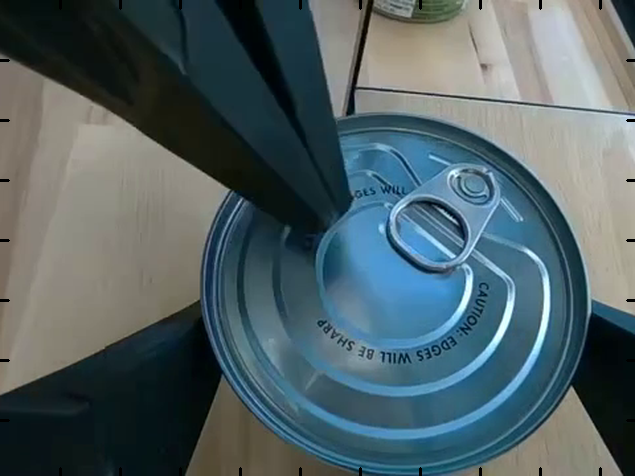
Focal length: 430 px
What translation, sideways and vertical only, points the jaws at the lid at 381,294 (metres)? left: 0.005 / up: 0.012
